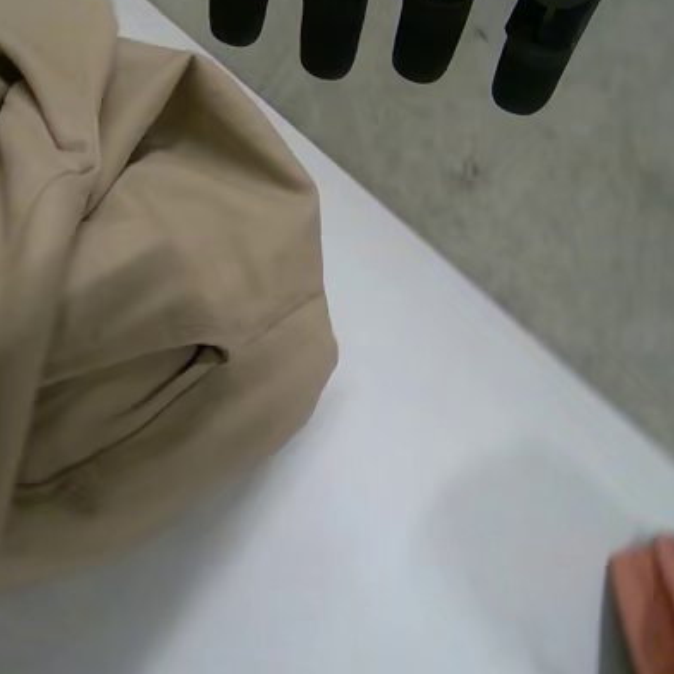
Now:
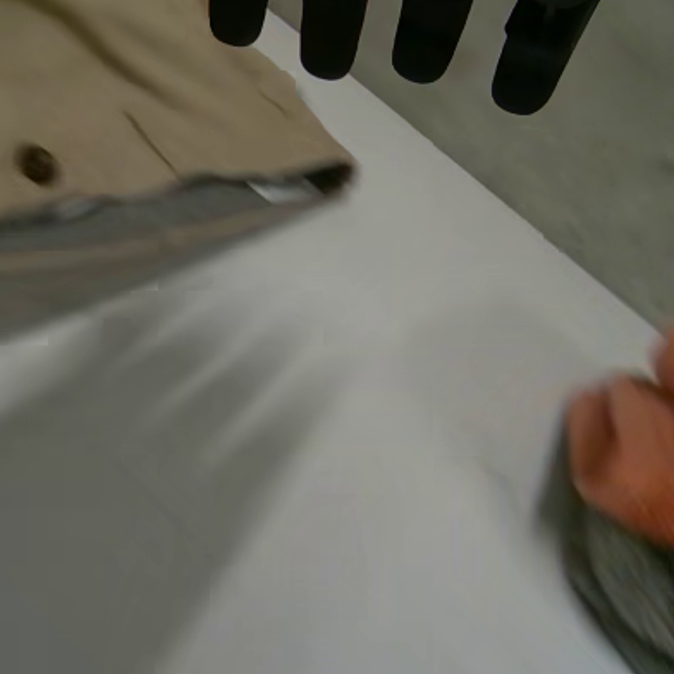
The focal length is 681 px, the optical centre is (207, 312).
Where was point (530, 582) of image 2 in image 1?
out of view
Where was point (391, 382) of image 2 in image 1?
[428, 555]
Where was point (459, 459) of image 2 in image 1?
[508, 653]
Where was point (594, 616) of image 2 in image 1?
out of view
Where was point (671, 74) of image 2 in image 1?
out of view
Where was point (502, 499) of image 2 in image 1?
out of view
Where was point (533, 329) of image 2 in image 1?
[562, 473]
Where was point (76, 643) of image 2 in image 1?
out of view
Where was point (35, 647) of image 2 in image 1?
out of view
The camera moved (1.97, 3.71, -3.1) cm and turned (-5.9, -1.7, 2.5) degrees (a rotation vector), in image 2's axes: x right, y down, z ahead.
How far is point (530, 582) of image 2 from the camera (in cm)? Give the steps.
Match in image 1: out of view, so can't triangulate
Depth ≈ 28.2 cm
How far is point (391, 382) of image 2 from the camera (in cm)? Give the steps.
Match in image 1: (428, 555)
Lens distortion: small
Without the rotation = (428, 555) rotated by (5.9, 1.7, -2.5) degrees = (452, 471)
Parallax in y = 471 - 382 = 89 px
Pixels from centre = 471 - 312 = 159 px
Depth = (focal length * move down - pixels from centre * move ahead) / parallax = (681 * 3.71 - 159 * (-3.1)) / 89 = (2526.51 - (-492.9)) / 89 = 3019.41 / 89 = 33.9 cm
